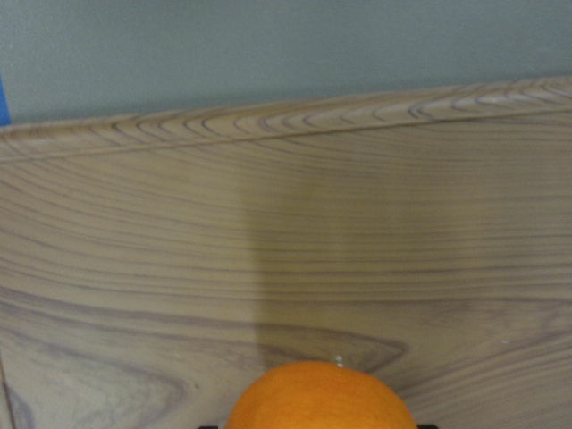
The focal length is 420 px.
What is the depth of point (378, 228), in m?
0.164
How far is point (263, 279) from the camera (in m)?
0.163
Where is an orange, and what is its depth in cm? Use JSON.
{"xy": [300, 395], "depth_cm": 13.2}
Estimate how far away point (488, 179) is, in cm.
16.5
